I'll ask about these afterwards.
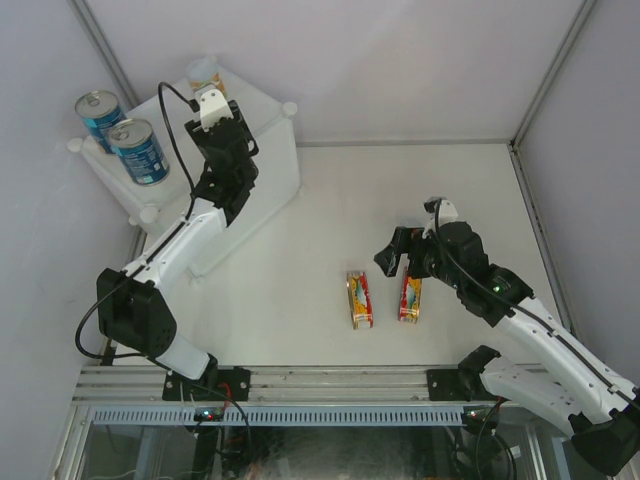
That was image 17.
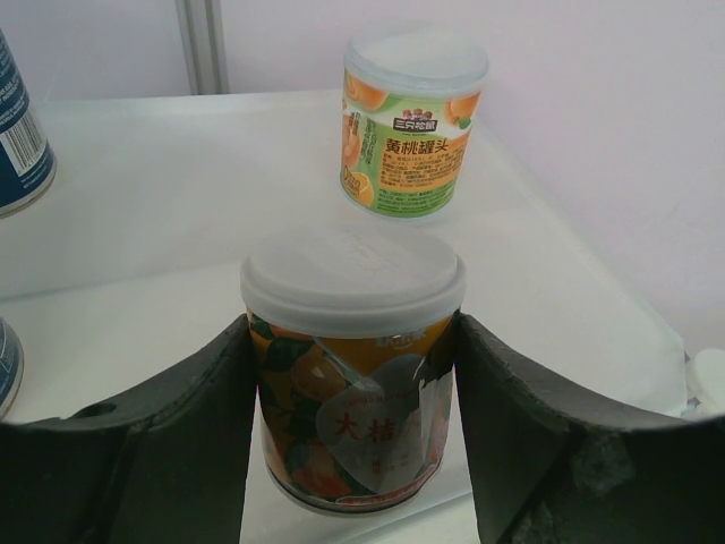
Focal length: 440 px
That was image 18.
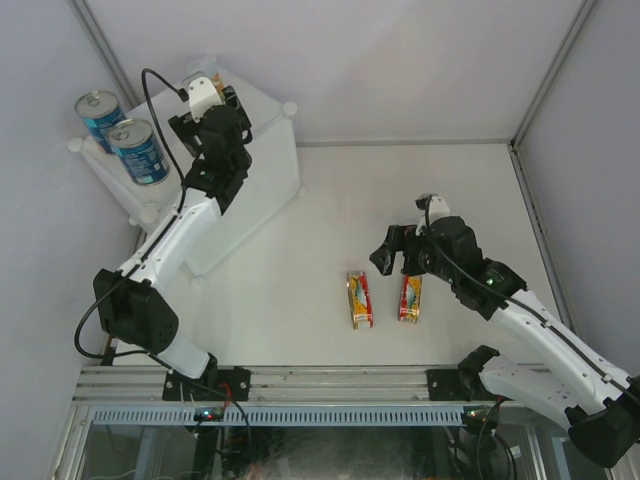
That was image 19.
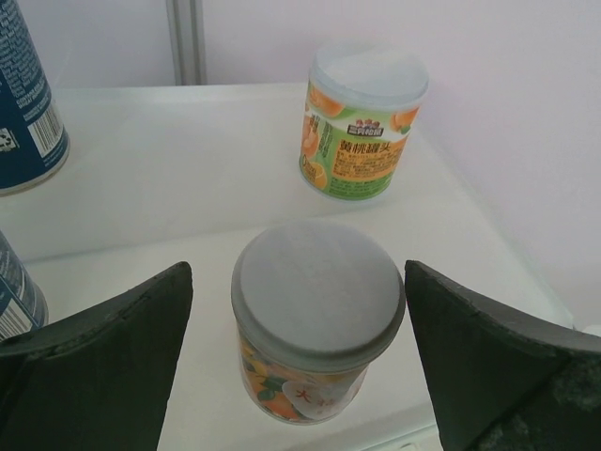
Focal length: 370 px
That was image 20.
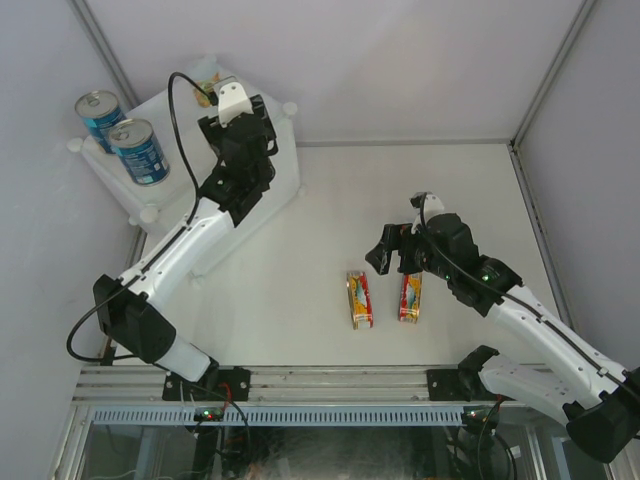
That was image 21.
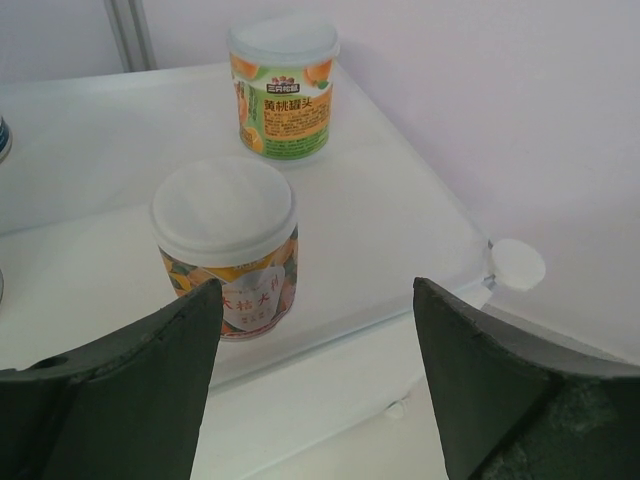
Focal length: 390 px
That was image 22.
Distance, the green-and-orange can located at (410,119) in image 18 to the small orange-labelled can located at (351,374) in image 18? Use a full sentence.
The straight-line distance between the green-and-orange can located at (410,119) in image 18 and the small orange-labelled can located at (351,374) in image 18 is 0.152 meters.
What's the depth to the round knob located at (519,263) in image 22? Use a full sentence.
The camera sees the round knob located at (519,263) in image 22 at a depth of 0.251 meters.
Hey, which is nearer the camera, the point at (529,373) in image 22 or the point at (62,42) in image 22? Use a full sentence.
Between the point at (529,373) in image 22 and the point at (62,42) in image 22, the one more in the foreground is the point at (529,373) in image 22.
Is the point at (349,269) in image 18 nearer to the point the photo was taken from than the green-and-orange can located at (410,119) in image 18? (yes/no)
Yes.
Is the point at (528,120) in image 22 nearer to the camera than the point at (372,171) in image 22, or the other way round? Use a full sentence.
In the depth comparison of the point at (372,171) in image 22 and the point at (528,120) in image 22, the closer one is the point at (372,171) in image 22.
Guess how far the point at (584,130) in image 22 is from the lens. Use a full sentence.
From where the picture was taken, the point at (584,130) in image 22 is about 0.384 meters away.
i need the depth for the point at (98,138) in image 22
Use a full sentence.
The distance from the camera to the point at (98,138) in image 22 comes out to 0.301 meters.
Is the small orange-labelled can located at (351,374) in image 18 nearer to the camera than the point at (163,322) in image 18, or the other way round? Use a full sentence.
Comparing the point at (163,322) in image 18 with the small orange-labelled can located at (351,374) in image 18, the nearer to the camera is the small orange-labelled can located at (351,374) in image 18.
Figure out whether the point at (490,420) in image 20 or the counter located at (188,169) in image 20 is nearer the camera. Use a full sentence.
Of the counter located at (188,169) in image 20 and the point at (490,420) in image 20, the one in front from the camera's view is the point at (490,420) in image 20.
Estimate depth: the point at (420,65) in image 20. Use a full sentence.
The distance between the lens and the point at (420,65) in image 20 is 0.230 meters.
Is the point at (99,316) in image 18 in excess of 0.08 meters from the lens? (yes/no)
Yes.
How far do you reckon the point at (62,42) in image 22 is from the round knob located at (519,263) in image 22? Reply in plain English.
Straight-line distance, the point at (62,42) in image 22 to the round knob located at (519,263) in image 22: 0.551 meters.
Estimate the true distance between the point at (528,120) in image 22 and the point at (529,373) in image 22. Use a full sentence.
A straight line from the point at (528,120) in image 22 to the point at (529,373) in image 22 would be 0.404 meters long.
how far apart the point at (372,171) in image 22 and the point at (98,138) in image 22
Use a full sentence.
From the point at (372,171) in image 22 to the point at (98,138) in image 22 it is 0.216 meters.
